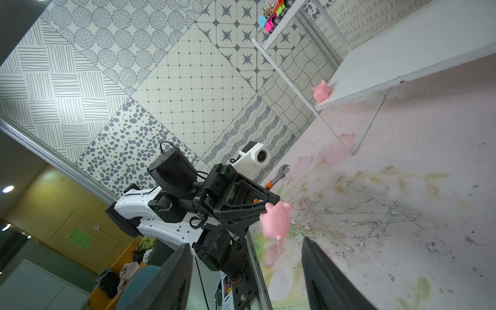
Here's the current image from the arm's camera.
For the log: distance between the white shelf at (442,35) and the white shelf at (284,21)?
approx. 21.5 centimetres

